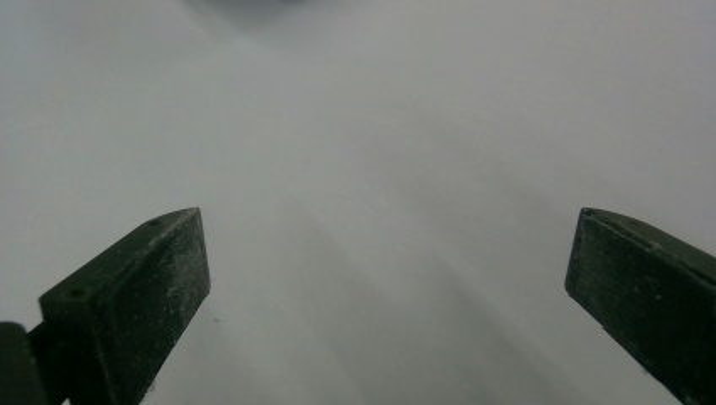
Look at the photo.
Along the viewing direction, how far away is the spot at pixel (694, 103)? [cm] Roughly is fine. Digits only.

17

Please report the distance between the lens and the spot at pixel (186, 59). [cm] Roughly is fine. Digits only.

19

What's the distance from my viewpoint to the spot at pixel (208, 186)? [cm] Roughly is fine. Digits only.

15

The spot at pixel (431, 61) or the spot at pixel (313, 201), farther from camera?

spot at pixel (431, 61)

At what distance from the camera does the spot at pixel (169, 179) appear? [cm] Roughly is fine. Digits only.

16

